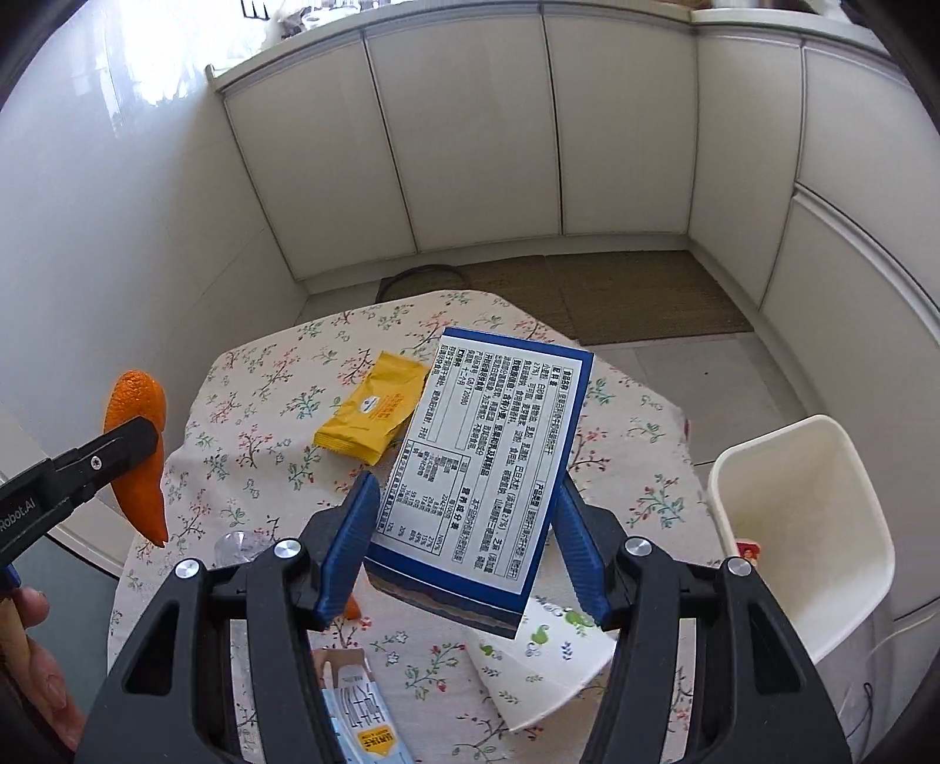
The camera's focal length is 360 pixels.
Q1. Which one is deeper in the image, the paper cup at pixel (547, 664) or the printed label at pixel (488, 465)?
A1. the paper cup

Q2. How broad is the printed label at pixel (488, 465)? Give it in centimetres.
A2. 5.1 cm

Q3. What distance separates the yellow snack wrapper at pixel (373, 421) from the paper cup at pixel (547, 664)? Give it in centimetres.
A3. 24.3 cm

